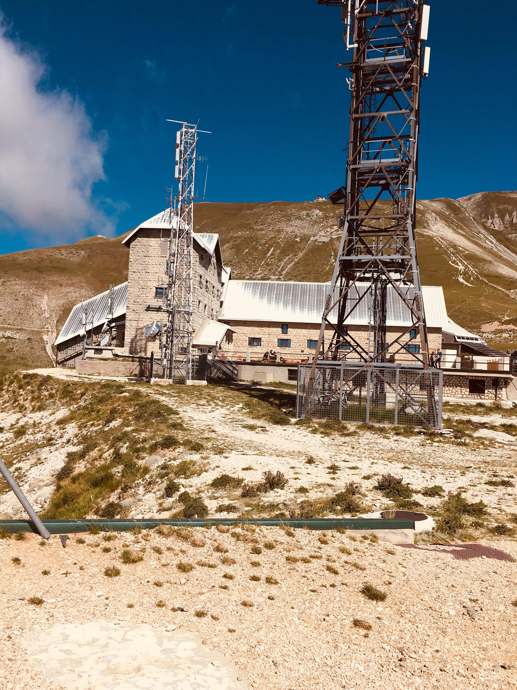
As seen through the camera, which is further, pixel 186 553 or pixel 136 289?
pixel 136 289

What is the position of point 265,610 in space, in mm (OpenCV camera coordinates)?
(105, 4135, 6949)

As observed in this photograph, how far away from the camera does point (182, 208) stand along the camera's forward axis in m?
36.8

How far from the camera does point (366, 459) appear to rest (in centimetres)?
1638

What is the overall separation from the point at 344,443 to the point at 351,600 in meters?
11.8

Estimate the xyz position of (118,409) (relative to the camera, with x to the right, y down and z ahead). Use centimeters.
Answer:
(-727, 334, 2317)

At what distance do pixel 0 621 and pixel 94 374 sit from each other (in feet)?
98.8

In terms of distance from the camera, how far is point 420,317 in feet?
77.5

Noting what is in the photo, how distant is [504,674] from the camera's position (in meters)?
5.58

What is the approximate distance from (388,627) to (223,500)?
6621 mm

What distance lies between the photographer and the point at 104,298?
174 ft

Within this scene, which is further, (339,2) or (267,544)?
(339,2)

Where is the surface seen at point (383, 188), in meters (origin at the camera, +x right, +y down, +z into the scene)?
(7.65, -9.52, 27.19)

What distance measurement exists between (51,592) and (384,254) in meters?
24.1

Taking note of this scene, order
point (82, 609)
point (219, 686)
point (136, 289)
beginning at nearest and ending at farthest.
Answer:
point (219, 686)
point (82, 609)
point (136, 289)

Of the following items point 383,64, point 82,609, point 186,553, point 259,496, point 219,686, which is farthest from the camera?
point 383,64

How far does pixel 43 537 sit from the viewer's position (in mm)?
8484

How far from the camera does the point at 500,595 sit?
7.56 meters

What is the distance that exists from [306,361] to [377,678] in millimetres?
32094

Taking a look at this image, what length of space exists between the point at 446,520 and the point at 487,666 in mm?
5395

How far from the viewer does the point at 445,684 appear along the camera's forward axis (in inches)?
214

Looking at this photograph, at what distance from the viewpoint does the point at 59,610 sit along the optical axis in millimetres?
6480

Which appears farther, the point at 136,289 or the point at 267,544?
the point at 136,289
